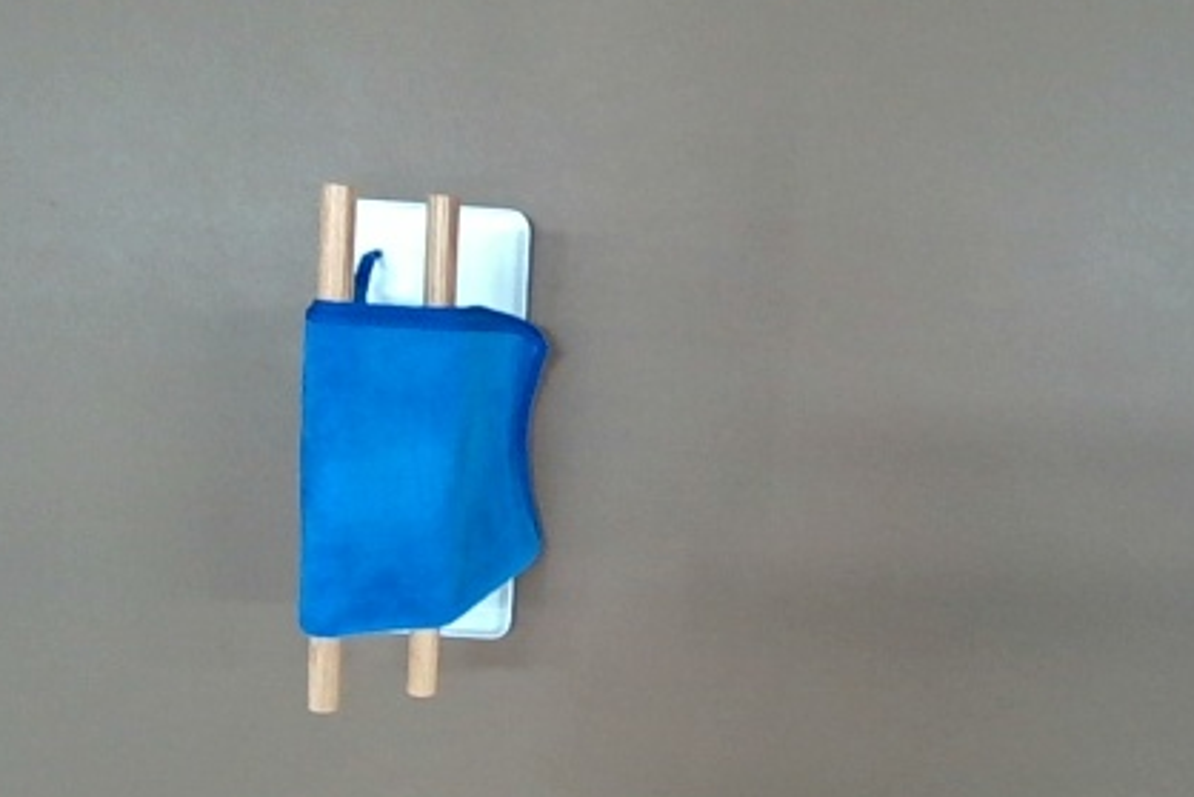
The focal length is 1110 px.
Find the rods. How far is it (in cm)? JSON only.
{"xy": [332, 238], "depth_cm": 48.1}
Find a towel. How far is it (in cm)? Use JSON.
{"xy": [418, 472], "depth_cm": 51.9}
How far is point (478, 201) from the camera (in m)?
0.612
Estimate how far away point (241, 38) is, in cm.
59.5
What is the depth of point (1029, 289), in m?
0.627
